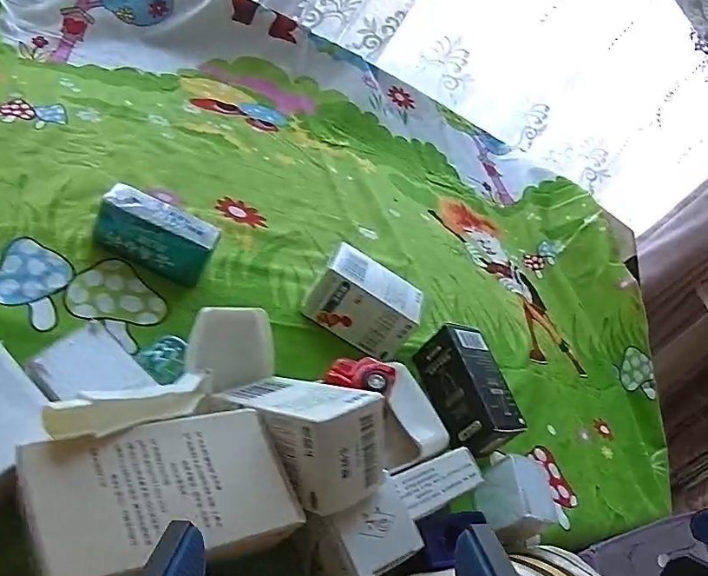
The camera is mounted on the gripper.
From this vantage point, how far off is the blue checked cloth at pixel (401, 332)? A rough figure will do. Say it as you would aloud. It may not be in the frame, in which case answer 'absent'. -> absent
Find a beige printed box and give the pixel. It may not be in the frame, in which case answer 'absent'. -> (155, 495)
